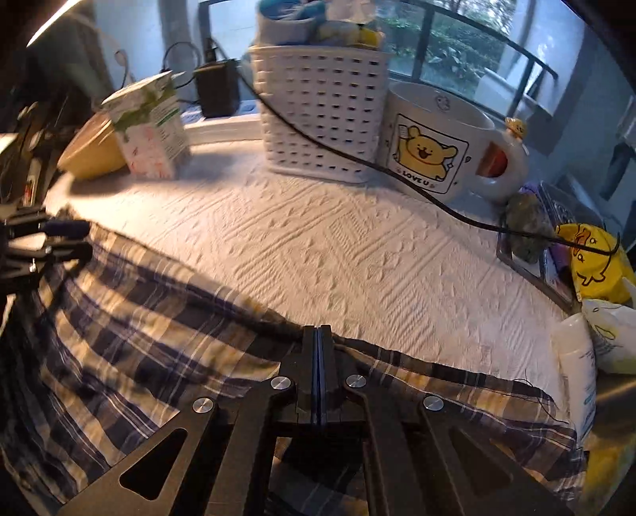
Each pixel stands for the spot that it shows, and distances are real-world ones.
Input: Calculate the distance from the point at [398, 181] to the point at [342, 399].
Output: 17cm
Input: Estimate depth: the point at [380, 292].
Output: 15cm
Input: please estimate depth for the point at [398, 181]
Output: 19cm
